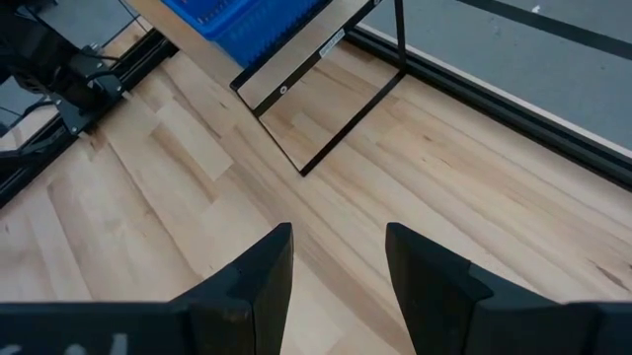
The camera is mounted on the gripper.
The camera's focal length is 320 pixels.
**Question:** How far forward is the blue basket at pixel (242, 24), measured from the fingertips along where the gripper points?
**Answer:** I'd say 204 millimeters.

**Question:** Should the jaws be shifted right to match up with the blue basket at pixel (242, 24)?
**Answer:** no

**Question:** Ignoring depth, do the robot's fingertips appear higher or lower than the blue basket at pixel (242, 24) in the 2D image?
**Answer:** In the 2D image, the robot's fingertips appear lower than the blue basket at pixel (242, 24).

